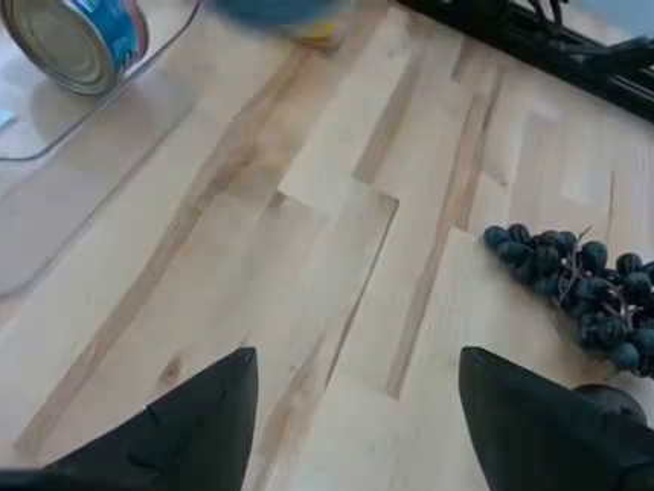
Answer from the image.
The lateral offset of the tuna can at (81,37) from the gripper fingertips is 0.163 m left.
The tuna can at (81,37) lies ahead of the gripper tips, along the gripper axis, by 0.250 m.
The TCP, moving up or down in the tool frame to center on the tuna can at (81,37), needs to go 0.094 m up.
